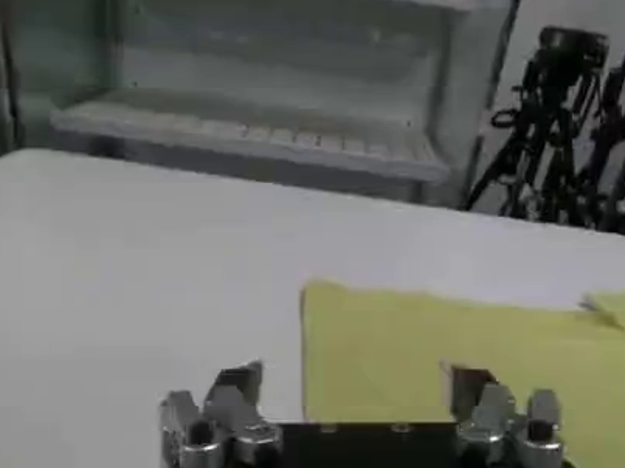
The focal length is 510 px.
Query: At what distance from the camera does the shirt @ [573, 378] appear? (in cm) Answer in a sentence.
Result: The camera is separated from the shirt @ [573, 378] by 38.3 centimetres.
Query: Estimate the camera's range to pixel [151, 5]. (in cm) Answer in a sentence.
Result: From the viewpoint of this photo, pixel [151, 5] is 141.2 centimetres away.
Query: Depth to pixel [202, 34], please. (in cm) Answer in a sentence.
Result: The range from the camera to pixel [202, 34] is 143.8 centimetres.
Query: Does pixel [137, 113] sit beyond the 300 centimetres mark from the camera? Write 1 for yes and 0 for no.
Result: 0
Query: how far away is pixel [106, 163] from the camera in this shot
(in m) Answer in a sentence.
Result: The range from the camera to pixel [106, 163] is 0.701 metres.
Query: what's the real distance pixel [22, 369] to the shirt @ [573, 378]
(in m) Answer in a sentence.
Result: The actual distance between pixel [22, 369] and the shirt @ [573, 378] is close to 0.391 metres.
